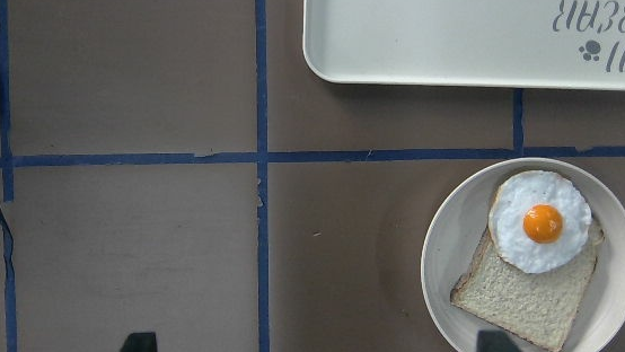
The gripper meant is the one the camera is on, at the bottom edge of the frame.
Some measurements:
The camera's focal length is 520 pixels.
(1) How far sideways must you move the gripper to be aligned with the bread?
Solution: Right 229 mm.
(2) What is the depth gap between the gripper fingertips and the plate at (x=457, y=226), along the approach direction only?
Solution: ~326 mm.
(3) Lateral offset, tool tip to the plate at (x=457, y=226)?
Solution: Right 161 mm.
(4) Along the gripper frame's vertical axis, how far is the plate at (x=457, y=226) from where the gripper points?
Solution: Down 42 mm.
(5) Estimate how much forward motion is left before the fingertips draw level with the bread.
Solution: ~307 mm.
